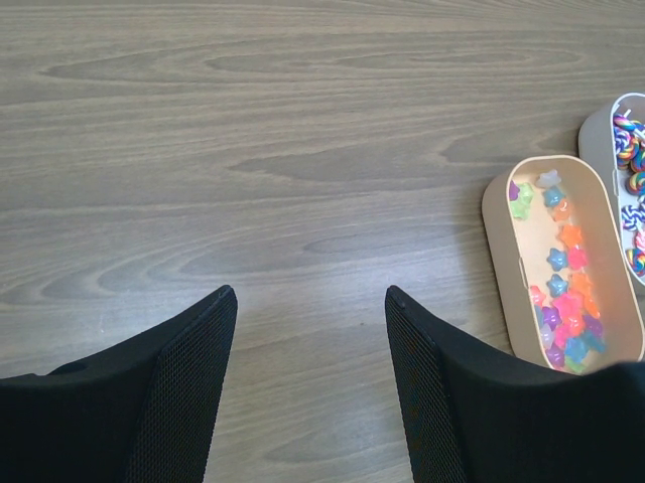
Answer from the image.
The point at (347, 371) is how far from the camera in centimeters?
30.7
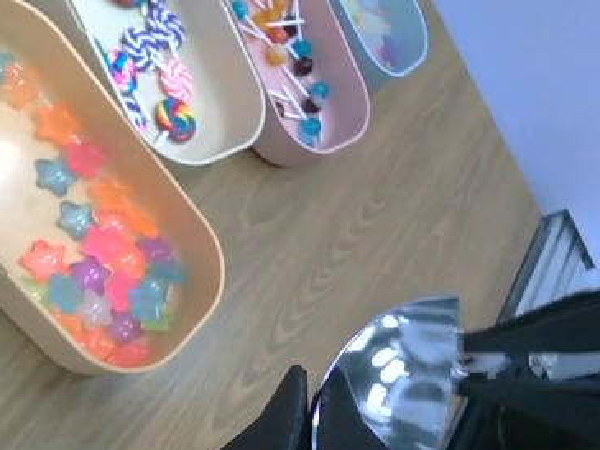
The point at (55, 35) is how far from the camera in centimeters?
32.8
